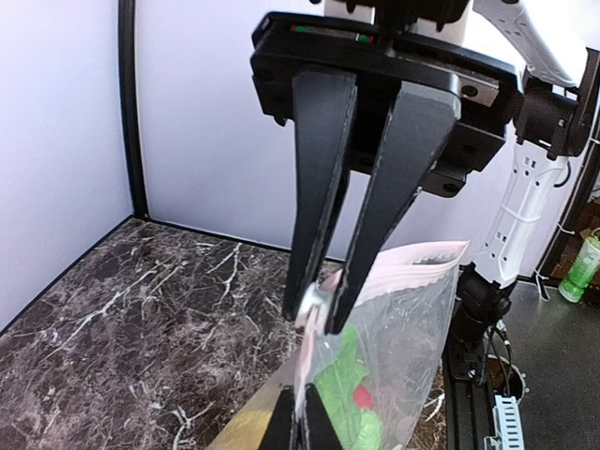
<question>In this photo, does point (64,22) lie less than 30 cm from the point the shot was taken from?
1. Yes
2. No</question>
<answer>2</answer>
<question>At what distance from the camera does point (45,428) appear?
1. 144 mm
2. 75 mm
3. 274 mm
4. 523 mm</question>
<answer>3</answer>
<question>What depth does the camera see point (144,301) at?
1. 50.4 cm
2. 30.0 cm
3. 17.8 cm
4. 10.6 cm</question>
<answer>1</answer>
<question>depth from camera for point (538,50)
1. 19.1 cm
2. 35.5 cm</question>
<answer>1</answer>
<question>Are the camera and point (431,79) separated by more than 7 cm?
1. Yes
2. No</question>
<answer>1</answer>
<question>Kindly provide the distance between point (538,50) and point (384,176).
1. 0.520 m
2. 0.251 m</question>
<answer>2</answer>
